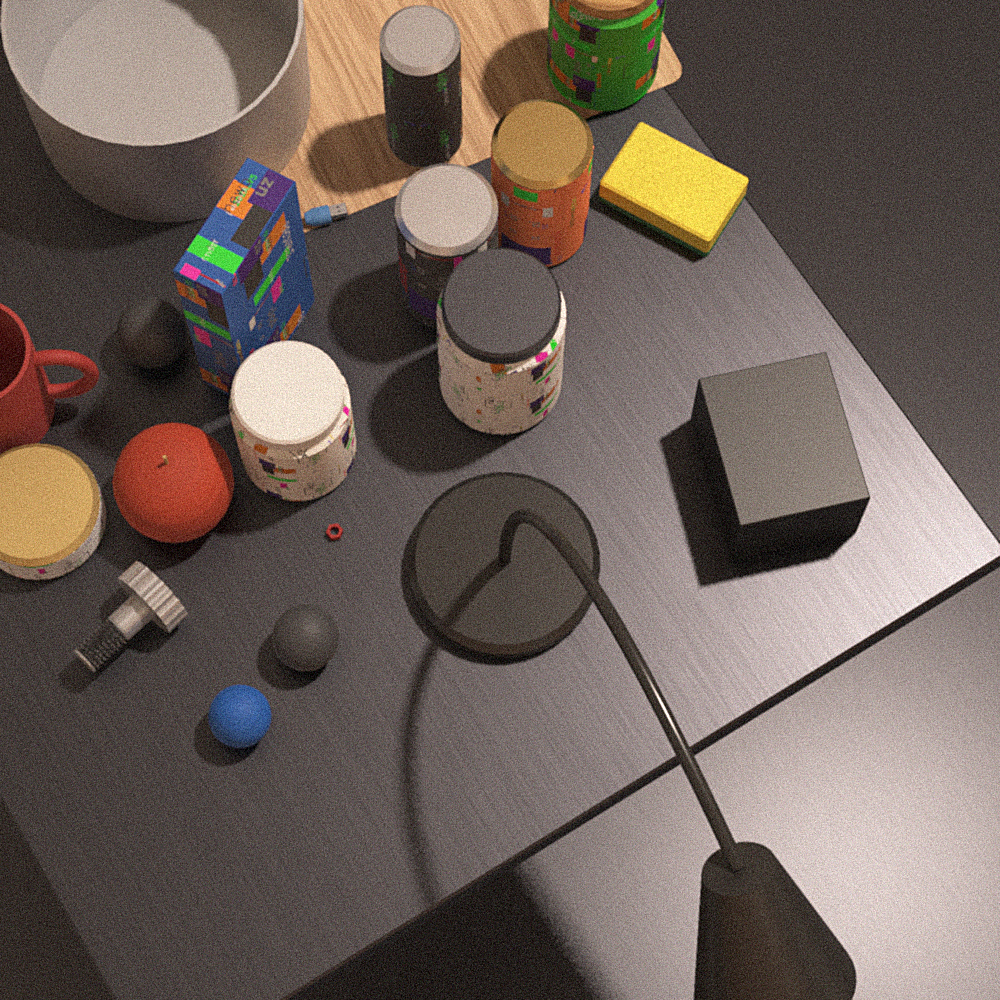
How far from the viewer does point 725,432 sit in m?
1.564

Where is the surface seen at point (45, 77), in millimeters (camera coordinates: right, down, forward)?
(-321, -298, 1725)

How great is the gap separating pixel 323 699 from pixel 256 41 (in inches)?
19.13

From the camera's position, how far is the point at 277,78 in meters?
1.599

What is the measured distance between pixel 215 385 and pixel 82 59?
27.2 centimetres

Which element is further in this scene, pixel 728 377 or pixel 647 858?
pixel 647 858

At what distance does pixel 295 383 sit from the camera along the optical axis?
1.539 metres

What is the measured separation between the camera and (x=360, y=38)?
5.713 feet

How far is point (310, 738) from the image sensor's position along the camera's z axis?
156.3cm

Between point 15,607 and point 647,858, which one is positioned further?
point 647,858

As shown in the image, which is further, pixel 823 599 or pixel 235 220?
pixel 823 599

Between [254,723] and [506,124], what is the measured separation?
417 mm

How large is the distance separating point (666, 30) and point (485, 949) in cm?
105.0

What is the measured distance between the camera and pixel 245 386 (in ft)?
5.045

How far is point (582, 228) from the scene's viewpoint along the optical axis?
165.7 centimetres

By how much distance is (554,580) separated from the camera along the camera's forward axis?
5.189 ft

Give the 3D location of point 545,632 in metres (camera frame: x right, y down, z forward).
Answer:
(0.029, 0.085, 1.569)
